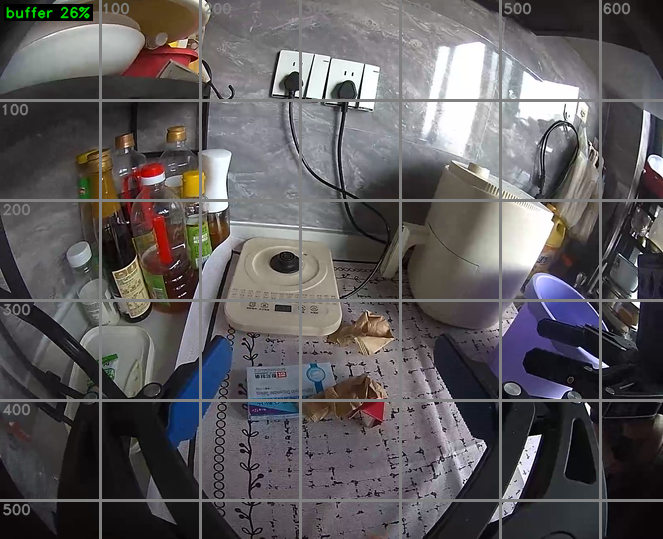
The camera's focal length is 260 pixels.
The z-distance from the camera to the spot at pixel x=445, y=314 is three hundred ninety-eight millimetres.
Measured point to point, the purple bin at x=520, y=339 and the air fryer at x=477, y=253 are one hundred forty-three millimetres apart.
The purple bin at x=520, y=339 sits two hundred seventy-one millimetres from the camera.
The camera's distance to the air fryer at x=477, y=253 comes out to three hundred thirty-two millimetres.
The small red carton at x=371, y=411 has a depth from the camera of two hundred thirty-nine millimetres.
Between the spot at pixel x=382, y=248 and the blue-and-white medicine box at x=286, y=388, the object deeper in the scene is the spot at pixel x=382, y=248.
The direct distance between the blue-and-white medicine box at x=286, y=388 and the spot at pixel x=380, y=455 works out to one hundred thirty-four millimetres.
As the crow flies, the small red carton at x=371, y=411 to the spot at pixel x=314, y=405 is sixty-two millimetres.
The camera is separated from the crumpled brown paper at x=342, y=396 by two hundred thirty-seven millimetres.
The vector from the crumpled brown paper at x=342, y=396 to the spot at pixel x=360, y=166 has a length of three hundred ninety-one millimetres.
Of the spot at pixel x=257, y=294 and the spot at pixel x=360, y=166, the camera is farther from the spot at pixel x=360, y=166.
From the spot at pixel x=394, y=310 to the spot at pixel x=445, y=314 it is ninety-one millimetres.
